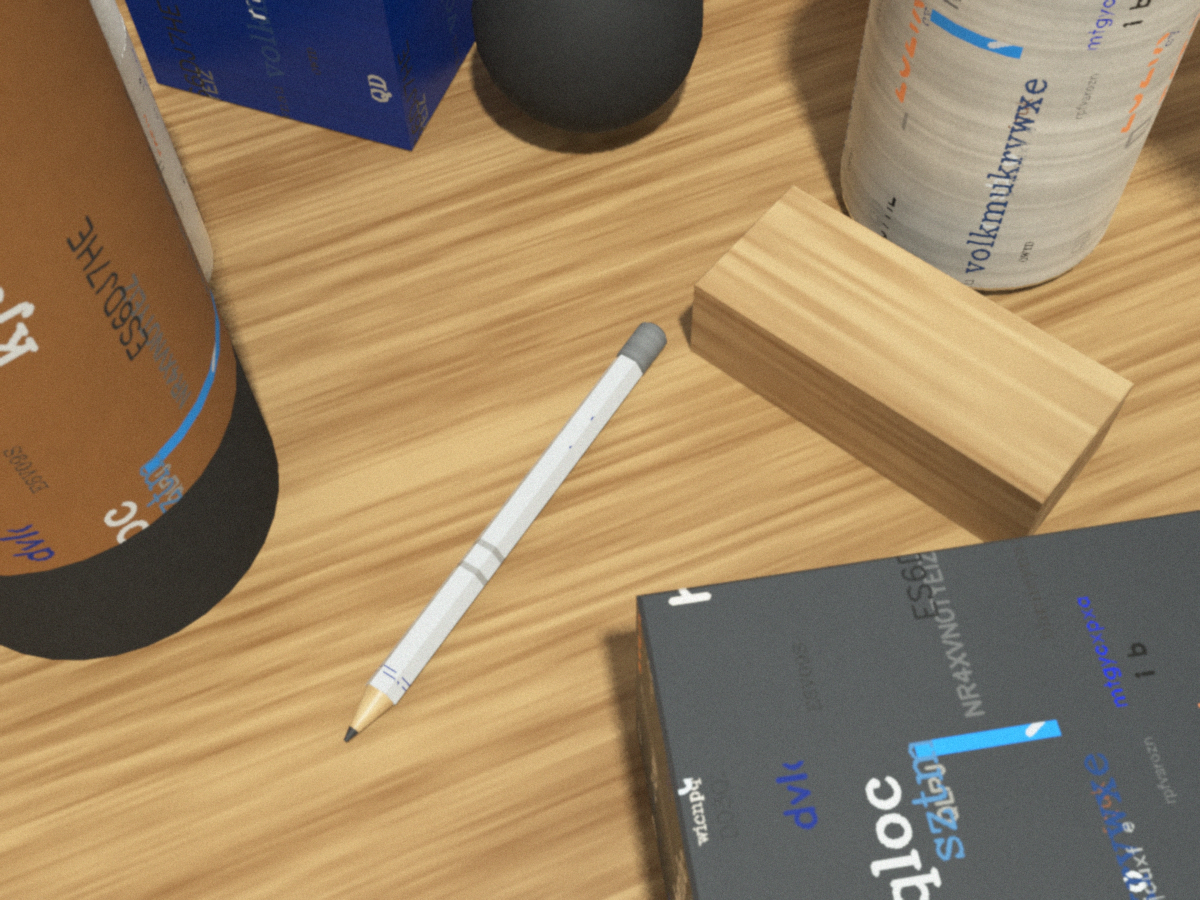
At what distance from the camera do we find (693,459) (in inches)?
12.40

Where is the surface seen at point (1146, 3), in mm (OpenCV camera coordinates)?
(100, -82, 261)

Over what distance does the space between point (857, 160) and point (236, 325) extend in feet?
0.49

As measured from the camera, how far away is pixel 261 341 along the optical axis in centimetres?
33.4

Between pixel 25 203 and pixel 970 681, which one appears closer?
pixel 25 203

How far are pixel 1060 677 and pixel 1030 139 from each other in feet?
0.40

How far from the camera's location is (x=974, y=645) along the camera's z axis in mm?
224

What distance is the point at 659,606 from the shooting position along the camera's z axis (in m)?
0.23

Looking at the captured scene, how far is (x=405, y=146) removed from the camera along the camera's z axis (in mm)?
363

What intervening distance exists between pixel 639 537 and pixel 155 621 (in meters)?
0.10

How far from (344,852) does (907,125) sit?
18.8cm

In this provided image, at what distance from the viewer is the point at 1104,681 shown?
0.22 meters

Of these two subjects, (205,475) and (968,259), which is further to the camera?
(968,259)

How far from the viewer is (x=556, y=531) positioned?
0.31 meters

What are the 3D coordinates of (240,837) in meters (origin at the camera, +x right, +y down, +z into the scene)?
(-0.069, 0.075, 0.273)

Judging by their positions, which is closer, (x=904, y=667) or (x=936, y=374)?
(x=904, y=667)

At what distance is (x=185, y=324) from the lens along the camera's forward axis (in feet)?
0.81

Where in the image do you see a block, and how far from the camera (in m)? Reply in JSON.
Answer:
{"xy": [904, 367], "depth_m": 0.296}
